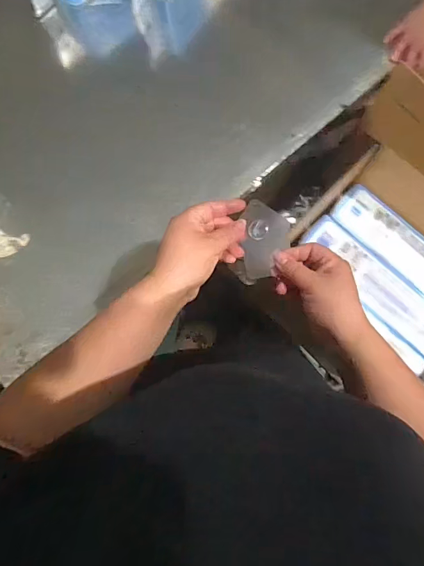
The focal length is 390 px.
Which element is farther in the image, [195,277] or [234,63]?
[234,63]

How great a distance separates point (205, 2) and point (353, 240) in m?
0.67

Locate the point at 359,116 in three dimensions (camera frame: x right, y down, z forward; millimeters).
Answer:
(287, -324, 711)

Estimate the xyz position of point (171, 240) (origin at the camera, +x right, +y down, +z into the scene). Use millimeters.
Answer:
(-44, -49, 433)

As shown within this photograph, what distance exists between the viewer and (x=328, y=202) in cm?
69.9

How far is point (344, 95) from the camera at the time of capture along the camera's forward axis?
713 millimetres

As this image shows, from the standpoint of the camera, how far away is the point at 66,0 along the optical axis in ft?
2.39

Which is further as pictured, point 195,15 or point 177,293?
point 195,15

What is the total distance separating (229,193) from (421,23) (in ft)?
1.64

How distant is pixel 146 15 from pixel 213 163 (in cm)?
35.6

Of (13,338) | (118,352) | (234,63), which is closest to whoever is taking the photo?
(118,352)

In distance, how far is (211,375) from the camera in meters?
0.47

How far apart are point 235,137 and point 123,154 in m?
0.21

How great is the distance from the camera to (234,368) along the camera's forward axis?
477 mm

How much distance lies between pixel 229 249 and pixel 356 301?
15.3 cm

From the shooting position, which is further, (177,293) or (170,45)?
(170,45)

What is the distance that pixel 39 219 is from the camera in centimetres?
68.5

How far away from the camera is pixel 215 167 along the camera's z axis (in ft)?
2.34

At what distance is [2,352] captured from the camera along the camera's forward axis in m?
0.66

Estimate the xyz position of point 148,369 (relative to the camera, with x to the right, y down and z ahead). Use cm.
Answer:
(-6.5, 8.6, 43.4)

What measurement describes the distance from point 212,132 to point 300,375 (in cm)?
47.7

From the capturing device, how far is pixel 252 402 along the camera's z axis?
1.554ft

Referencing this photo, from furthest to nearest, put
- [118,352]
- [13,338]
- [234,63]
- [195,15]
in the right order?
[195,15], [234,63], [13,338], [118,352]
